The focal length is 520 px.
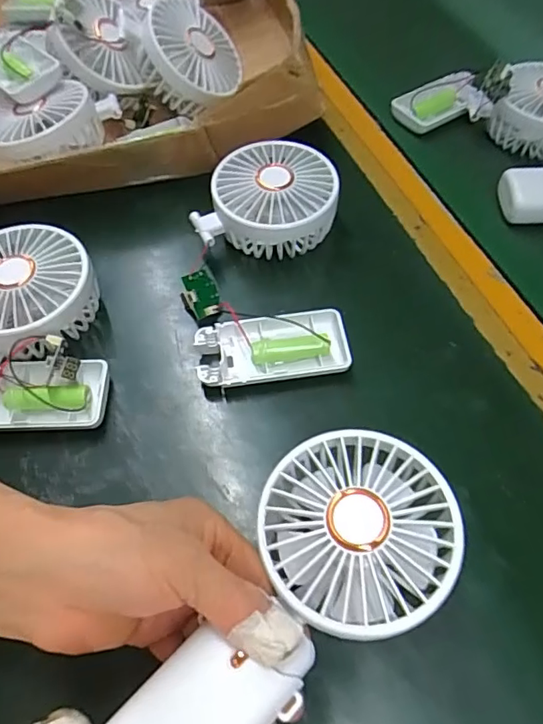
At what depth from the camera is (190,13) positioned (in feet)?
1.380

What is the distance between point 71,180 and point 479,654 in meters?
0.400

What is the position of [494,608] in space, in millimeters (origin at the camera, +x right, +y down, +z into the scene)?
(111, 122, 257)

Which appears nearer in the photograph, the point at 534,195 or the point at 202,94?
the point at 534,195

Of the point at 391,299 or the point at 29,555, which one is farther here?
the point at 391,299

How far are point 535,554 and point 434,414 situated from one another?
90mm

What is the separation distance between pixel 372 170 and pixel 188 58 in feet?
0.566

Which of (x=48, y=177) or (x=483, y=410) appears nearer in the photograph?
(x=483, y=410)

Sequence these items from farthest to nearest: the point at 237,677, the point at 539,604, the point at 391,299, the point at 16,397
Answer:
the point at 391,299 > the point at 16,397 > the point at 539,604 > the point at 237,677

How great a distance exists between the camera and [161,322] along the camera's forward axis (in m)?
0.352

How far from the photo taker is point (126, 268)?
15.14 inches

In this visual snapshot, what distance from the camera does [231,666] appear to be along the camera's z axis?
0.199m

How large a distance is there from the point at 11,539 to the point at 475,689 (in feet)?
0.718

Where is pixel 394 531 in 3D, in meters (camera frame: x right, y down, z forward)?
(0.052, 0.071, 0.218)

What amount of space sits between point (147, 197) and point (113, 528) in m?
0.300

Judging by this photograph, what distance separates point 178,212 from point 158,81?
11.0 cm

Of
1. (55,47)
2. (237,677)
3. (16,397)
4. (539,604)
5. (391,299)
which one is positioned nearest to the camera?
(237,677)

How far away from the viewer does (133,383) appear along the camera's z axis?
1.074 feet

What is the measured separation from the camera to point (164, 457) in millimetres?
298

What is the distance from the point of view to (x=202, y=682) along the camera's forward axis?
0.197m

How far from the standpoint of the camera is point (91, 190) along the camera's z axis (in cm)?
41.3

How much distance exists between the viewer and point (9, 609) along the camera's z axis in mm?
199

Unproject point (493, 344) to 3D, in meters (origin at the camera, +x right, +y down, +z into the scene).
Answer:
(0.144, -0.011, 0.335)
